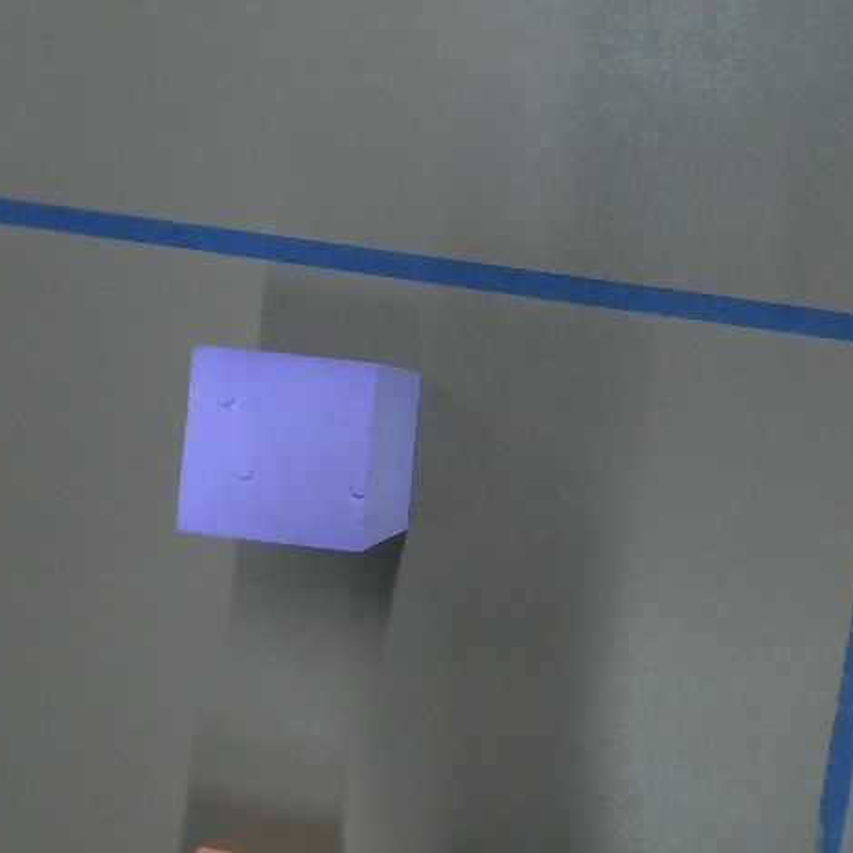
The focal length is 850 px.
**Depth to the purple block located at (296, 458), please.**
Depth: 27.2 cm.

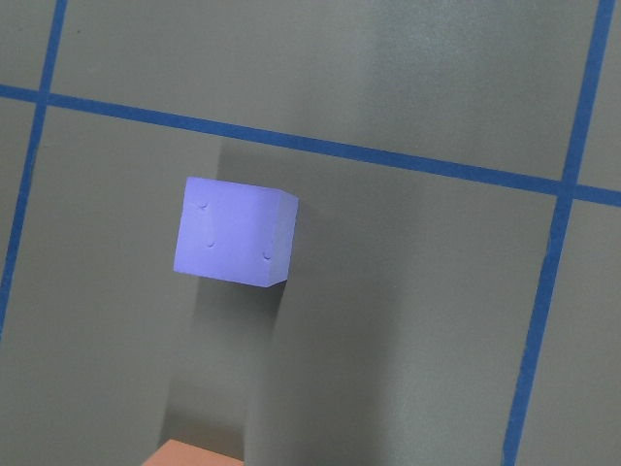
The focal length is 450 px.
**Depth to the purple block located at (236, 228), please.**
Depth: 27.7 cm.

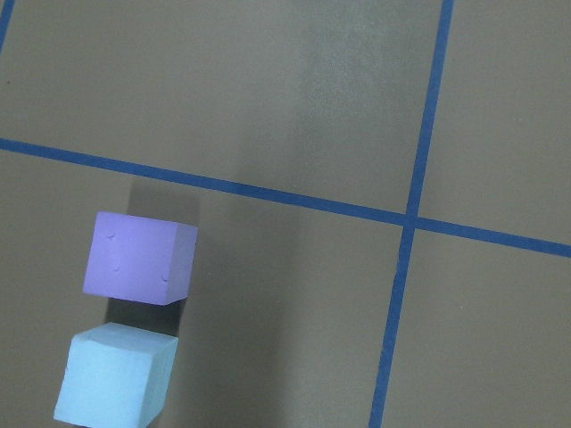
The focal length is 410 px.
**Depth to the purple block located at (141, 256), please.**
Depth: 30.0 cm.

